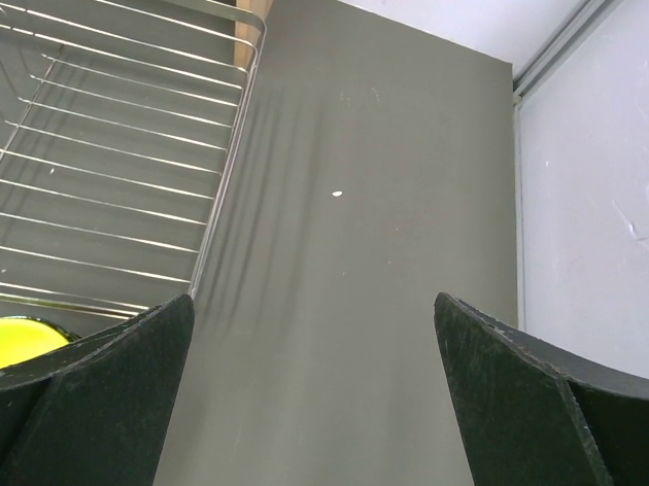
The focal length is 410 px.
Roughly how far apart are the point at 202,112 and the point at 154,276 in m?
0.20

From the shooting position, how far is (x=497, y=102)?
1.930ft

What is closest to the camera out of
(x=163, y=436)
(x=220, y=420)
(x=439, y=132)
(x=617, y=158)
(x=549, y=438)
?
(x=549, y=438)

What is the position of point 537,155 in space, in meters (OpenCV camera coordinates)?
(0.300, -0.123, 0.567)

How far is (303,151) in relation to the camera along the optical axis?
0.47 metres

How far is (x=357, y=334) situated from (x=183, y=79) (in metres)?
0.35

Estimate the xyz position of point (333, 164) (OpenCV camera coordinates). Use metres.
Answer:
(0.010, -0.092, 0.475)

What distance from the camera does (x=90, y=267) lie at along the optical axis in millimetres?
367

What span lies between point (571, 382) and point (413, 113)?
1.682ft

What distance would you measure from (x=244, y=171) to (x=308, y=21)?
269 millimetres

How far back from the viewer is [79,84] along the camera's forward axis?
0.44 meters

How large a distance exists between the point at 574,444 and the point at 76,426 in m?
0.09

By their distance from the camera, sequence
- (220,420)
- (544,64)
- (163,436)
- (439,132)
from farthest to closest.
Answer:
(544,64), (439,132), (220,420), (163,436)

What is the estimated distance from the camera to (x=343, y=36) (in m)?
0.57

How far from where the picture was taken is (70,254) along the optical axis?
36.7 centimetres

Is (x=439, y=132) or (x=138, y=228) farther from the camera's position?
(x=439, y=132)

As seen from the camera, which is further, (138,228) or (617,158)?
(617,158)

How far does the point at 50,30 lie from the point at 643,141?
25.58 inches

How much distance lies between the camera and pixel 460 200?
0.50 metres

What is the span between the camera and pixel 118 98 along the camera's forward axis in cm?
44.3

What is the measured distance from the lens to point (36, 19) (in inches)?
18.09

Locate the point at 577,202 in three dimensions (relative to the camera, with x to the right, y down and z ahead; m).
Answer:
(0.295, -0.047, 0.468)

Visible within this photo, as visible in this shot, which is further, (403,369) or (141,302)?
(403,369)
